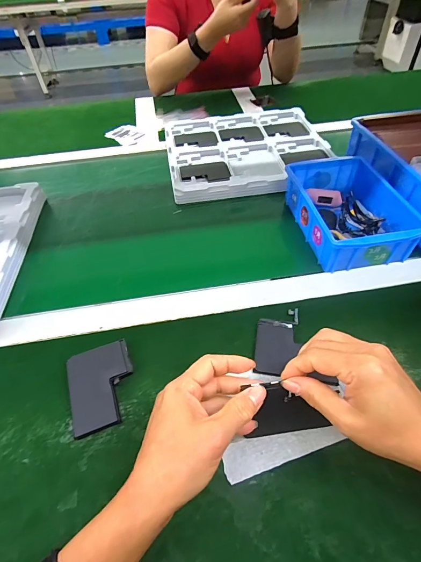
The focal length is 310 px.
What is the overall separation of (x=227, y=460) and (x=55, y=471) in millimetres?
157

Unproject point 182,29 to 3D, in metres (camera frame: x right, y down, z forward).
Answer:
(-0.077, -0.684, 0.855)

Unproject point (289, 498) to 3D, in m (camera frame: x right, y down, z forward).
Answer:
(0.067, 0.185, 0.268)

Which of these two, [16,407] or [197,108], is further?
[197,108]

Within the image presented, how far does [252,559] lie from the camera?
24.4 centimetres

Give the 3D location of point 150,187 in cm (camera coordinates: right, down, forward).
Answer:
(-11.5, -17.9, 59.9)

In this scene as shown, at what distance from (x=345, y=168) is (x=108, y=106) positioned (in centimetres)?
66.6

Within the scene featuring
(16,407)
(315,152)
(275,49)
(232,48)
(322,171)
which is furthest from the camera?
(232,48)

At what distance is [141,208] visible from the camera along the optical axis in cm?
55.6

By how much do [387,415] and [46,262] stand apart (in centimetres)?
46.7

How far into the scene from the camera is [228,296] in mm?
410

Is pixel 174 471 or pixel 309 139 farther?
pixel 309 139

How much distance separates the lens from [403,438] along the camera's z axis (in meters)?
0.214

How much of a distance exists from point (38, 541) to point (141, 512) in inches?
4.81

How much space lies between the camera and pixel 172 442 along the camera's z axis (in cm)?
22.0

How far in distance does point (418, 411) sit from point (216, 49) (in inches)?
41.61

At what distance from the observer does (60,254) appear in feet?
1.604

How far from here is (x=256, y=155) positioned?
622 millimetres

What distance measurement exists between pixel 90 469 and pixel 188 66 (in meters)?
0.891

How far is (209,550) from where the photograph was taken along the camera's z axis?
0.813ft

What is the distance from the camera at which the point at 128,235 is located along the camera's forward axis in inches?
20.51

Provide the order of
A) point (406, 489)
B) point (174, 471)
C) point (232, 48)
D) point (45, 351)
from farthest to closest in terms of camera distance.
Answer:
point (232, 48)
point (45, 351)
point (406, 489)
point (174, 471)

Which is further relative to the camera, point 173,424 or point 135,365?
point 135,365
